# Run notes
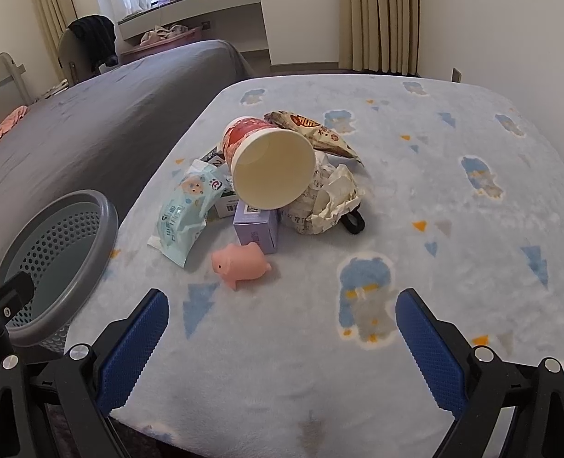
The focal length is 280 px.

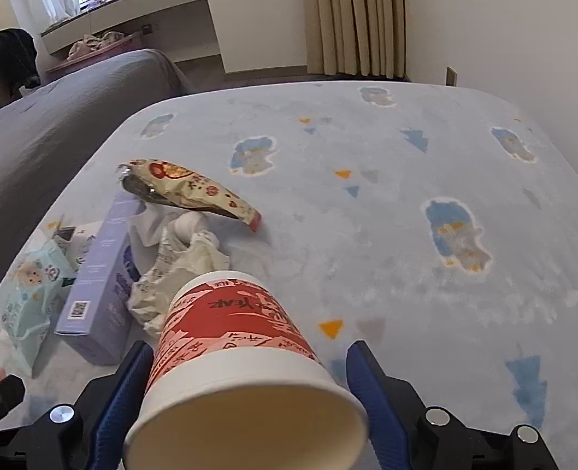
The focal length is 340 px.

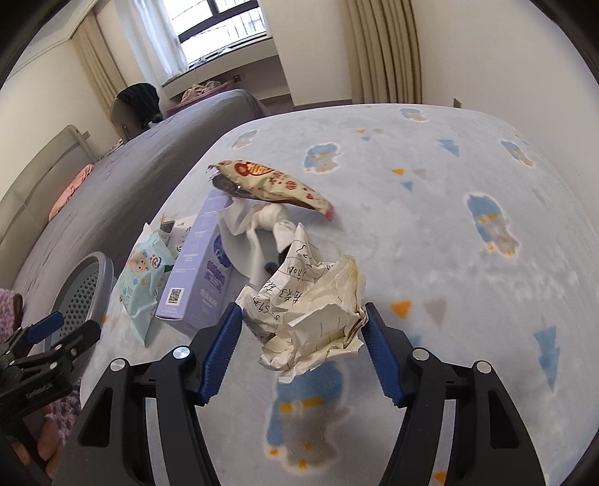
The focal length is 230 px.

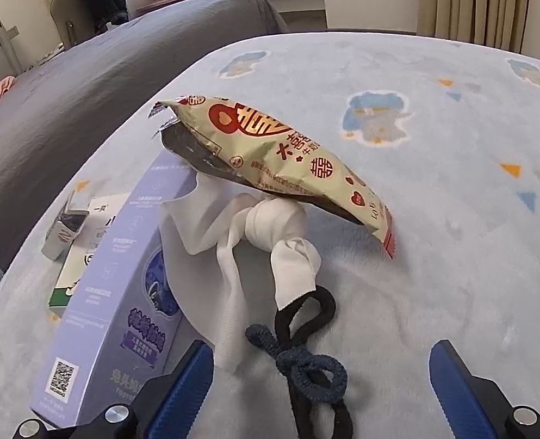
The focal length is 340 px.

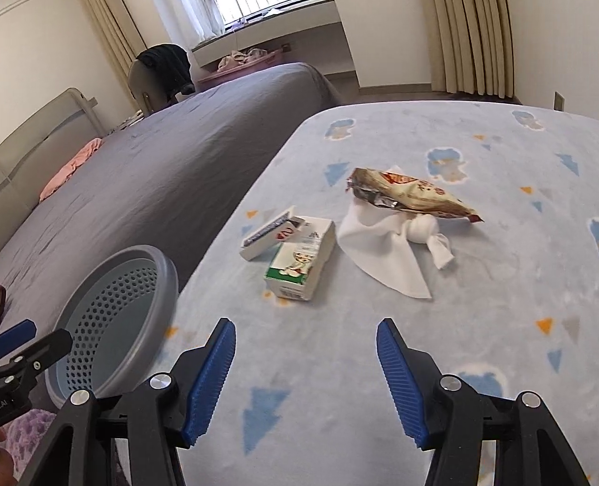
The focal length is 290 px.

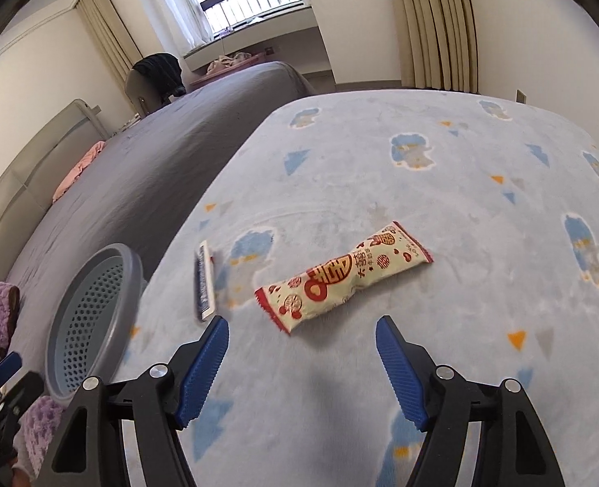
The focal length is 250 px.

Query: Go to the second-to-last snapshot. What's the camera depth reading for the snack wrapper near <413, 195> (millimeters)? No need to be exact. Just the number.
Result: 234
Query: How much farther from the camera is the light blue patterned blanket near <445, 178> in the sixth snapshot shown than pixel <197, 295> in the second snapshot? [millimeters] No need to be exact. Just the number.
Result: 109
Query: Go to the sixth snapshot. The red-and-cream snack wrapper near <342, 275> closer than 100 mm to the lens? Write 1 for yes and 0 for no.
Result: 0
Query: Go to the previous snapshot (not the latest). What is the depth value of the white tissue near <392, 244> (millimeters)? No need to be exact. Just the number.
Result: 238
